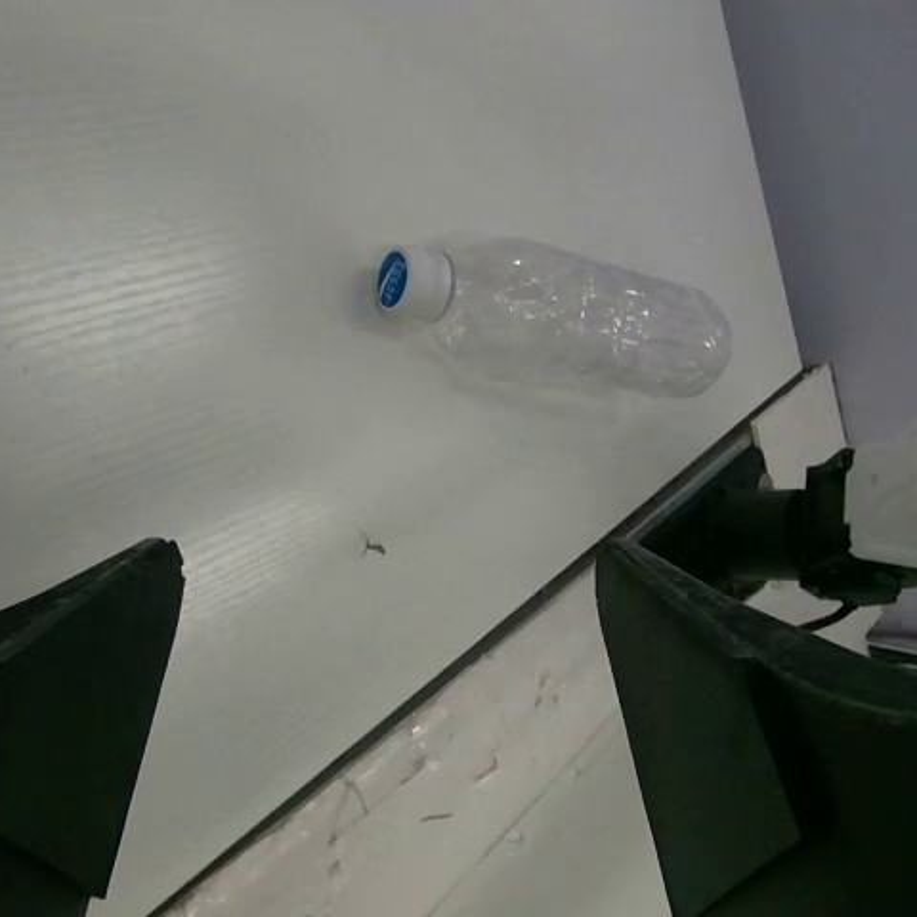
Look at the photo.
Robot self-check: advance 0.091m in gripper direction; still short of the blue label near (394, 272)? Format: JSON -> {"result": true}
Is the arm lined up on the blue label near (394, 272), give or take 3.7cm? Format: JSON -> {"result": false}
